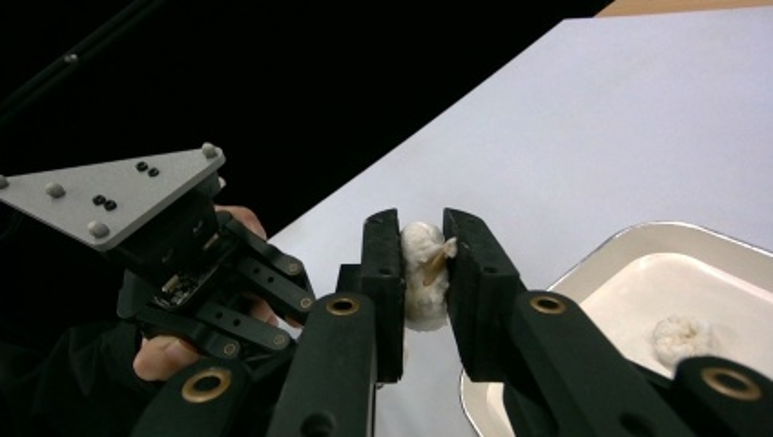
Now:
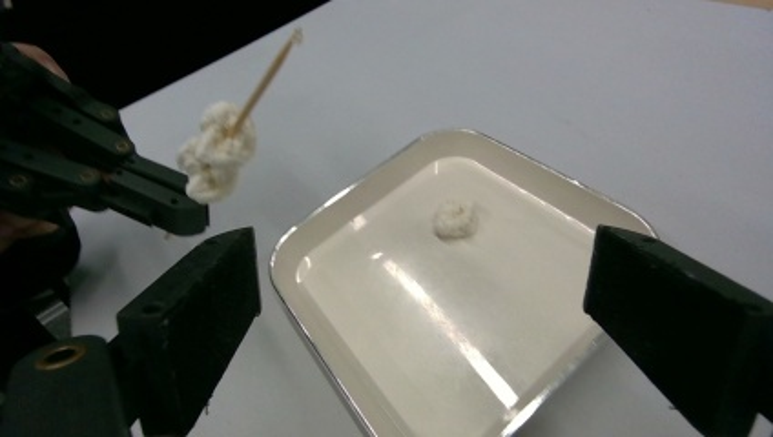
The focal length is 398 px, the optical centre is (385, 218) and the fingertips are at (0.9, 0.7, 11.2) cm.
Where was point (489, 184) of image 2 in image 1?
[727, 292]
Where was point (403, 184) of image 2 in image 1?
[601, 289]
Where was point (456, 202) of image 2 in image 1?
[683, 321]
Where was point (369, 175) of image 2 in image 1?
[558, 282]
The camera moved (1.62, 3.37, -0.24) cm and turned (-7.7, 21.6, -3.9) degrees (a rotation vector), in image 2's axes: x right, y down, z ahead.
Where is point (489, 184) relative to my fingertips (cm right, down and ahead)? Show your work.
In image 1: (727, 292)
Lens distortion: small
With the camera's turn undone = (727, 292) rotated by (7.7, -21.6, 3.9) degrees = (517, 242)
Disparity in y = 242 - 184 = 58 px
Pixels from centre = 242 - 218 = 24 px
Depth = (focal length * move down - pixels from centre * move ahead) / disparity = (398 * 3.37 - 24 * (-0.24)) / 58 = (1341.26 - (-5.76)) / 58 = 1347.02 / 58 = 23.2 cm
Right of the camera = (x - centre x) * depth / focal length = (489 - 385) * 23.2 / 398 = 6.1 cm
Down from the camera = (y - centre y) * depth / focal length = (184 - 218) * 23.2 / 398 = -2.0 cm
From the fingertips = (right, down, depth) - fingertips = (6.1, -2.0, 23.2) - (0.9, 0.7, 11.2) = (5.2, -2.7, 12.0) cm
Is that point where the fingertips would close? no
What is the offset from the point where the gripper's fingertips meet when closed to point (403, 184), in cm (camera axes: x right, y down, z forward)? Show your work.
In image 1: (601, 289)
Lens distortion: small
With the camera's turn undone = (601, 289) rotated by (7.7, -21.6, 3.9) degrees = (428, 237)
Disparity in y = 237 - 184 = 53 px
Pixels from centre = 237 - 218 = 19 px
Depth = (focal length * move down - pixels from centre * move ahead) / disparity = (398 * 3.37 - 19 * (-0.24)) / 53 = (1341.26 - (-4.56)) / 53 = 1345.82 / 53 = 25.4 cm
Right of the camera = (x - centre x) * depth / focal length = (403 - 385) * 25.4 / 398 = 1.1 cm
Down from the camera = (y - centre y) * depth / focal length = (184 - 218) * 25.4 / 398 = -2.2 cm
From the fingertips = (right, down, depth) - fingertips = (1.1, -2.2, 25.4) - (0.9, 0.7, 11.2) = (0.2, -2.9, 14.2) cm
Is that point where the fingertips would close? no
